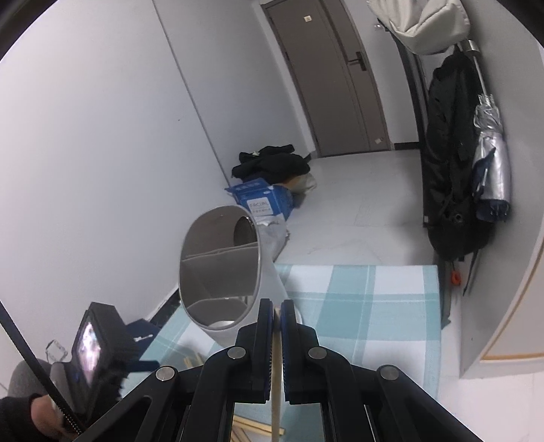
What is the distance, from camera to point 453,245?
1.290ft

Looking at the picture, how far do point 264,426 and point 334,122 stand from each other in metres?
2.600

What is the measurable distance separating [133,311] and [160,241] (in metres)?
0.374

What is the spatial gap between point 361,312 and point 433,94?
408 mm

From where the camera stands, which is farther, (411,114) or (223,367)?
(411,114)

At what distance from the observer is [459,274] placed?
0.644 m

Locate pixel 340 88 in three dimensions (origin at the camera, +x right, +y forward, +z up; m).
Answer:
(0.693, 2.063, 1.394)

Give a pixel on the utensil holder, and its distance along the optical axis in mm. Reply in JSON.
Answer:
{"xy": [220, 271], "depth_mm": 256}

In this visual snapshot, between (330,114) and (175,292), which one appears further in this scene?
(330,114)

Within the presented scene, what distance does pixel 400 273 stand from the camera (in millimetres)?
301

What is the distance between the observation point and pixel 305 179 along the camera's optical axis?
71.17 inches

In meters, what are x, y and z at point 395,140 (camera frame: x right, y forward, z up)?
(1.278, 2.092, 0.875)

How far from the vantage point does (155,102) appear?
40.26 inches

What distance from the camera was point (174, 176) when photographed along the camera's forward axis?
114.9 centimetres

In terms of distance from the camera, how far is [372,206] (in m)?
1.317

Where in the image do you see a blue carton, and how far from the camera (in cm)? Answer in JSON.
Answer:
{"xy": [263, 202], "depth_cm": 147.1}

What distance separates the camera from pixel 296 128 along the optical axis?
7.857 ft

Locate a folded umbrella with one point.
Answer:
(491,162)

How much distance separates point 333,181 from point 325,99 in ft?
3.475

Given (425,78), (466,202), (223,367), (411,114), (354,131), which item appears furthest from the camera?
(354,131)
